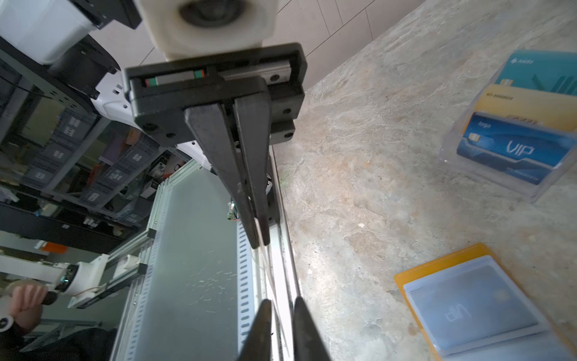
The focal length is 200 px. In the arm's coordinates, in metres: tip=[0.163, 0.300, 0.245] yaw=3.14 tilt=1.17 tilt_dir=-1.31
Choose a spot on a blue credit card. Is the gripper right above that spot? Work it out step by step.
Blue credit card: at (511, 152)
Going straight down, the gripper lands at: (373, 336)
Offset right in the image ≈ 0.205 m
Offset up in the image ≈ 0.158 m
Image right, in the arm's axes = (cos(yaw), sin(yaw)) = (cos(3.14), sin(3.14)) = (-1.000, 0.002)
Image up, in the arm's axes = (-sin(yaw), cos(yaw)) = (-0.002, -1.000)
Move = offset right * image right + offset up * image up = 0.205 * (-1.000, 0.002) + 0.158 * (-0.002, -1.000) = (-0.205, -0.158) m
New position = tip + move = (0.163, 0.300) + (-0.205, -0.158) = (-0.042, 0.142) m
Distance to move = sqrt((-0.205)^2 + (-0.158)^2) = 0.259 m
Lined up (within 0.02 m)? 0.259 >= 0.02, so no
